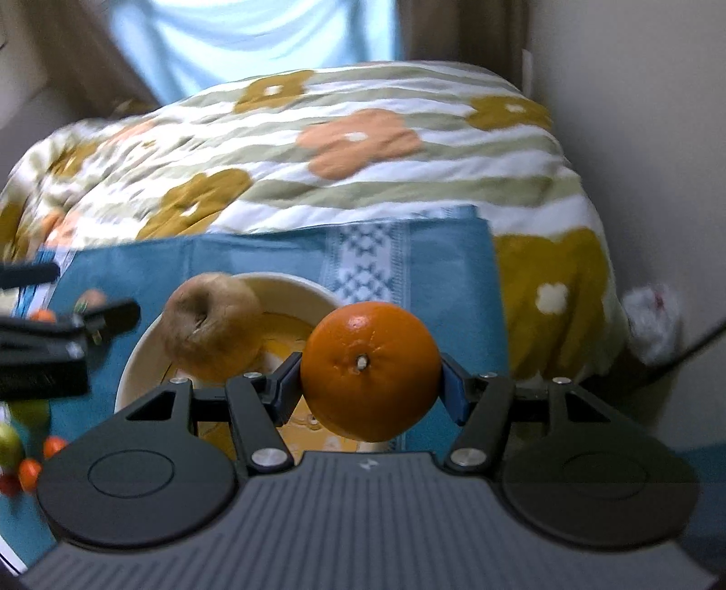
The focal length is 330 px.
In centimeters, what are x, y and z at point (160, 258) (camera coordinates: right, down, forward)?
(-22.4, -2.2, 31.9)

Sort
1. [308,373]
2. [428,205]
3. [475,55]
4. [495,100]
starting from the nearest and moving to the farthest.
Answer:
[308,373]
[428,205]
[495,100]
[475,55]

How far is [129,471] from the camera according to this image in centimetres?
4.3

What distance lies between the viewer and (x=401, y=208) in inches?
23.29

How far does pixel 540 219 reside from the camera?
0.520 meters

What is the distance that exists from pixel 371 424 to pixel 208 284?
0.147 m

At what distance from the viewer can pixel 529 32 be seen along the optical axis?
88.2 centimetres

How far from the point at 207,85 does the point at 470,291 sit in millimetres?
1648

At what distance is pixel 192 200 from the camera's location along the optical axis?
0.694 m

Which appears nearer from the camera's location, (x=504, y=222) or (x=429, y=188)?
(x=504, y=222)

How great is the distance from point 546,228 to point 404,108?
0.508 metres

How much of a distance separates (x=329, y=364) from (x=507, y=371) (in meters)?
0.146

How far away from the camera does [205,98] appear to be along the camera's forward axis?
1.028m

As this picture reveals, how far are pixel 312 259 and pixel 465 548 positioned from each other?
275 millimetres

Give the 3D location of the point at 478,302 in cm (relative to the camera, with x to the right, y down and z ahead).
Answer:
(8.3, 1.7, 24.3)

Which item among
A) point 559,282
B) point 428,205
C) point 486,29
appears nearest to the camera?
point 559,282

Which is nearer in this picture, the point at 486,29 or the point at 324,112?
the point at 324,112

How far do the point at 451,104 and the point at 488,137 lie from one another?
0.642ft

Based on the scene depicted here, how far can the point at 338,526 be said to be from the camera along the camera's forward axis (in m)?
0.040

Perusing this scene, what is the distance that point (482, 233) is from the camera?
28.1cm

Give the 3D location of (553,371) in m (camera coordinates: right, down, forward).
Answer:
(0.275, 0.137, 0.434)

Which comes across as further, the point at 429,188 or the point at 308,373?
the point at 429,188

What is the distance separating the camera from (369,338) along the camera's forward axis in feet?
0.379
